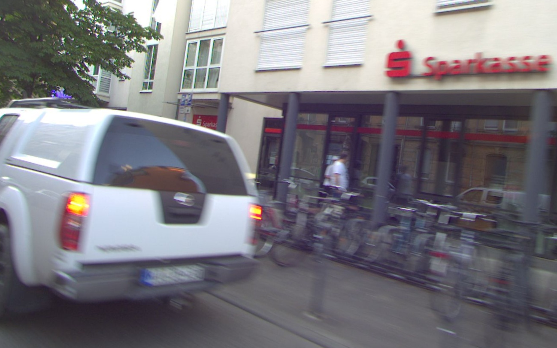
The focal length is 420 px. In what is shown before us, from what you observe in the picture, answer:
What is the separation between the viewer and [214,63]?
63.8ft

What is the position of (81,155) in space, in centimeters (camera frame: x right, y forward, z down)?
(-136, 310, -13)

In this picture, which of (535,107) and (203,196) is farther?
(535,107)

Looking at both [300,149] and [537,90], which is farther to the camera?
[300,149]

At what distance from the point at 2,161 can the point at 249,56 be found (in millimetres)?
9815

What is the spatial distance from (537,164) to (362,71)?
450cm

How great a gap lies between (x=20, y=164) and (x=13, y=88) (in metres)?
20.9

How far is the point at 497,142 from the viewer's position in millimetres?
9515

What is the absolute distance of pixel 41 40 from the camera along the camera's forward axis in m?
17.5

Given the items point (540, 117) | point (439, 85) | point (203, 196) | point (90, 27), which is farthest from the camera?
point (90, 27)

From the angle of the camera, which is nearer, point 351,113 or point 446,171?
point 446,171

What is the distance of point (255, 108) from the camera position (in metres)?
18.0

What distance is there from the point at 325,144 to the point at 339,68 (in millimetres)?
2935

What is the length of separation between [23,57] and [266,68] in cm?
895

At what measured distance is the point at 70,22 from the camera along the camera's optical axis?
16.3 meters

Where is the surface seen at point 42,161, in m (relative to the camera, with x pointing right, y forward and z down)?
(-1.89, 3.62, -0.10)

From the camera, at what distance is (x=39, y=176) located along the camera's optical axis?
349 cm

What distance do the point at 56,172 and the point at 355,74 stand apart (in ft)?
26.8

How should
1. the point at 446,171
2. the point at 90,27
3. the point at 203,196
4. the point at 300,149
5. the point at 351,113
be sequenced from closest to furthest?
1. the point at 203,196
2. the point at 446,171
3. the point at 351,113
4. the point at 300,149
5. the point at 90,27

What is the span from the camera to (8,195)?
3.75m

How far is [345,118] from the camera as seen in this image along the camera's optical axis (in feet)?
41.2

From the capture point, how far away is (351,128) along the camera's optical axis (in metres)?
12.4

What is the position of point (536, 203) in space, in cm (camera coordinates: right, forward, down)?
(471, 735, 52)
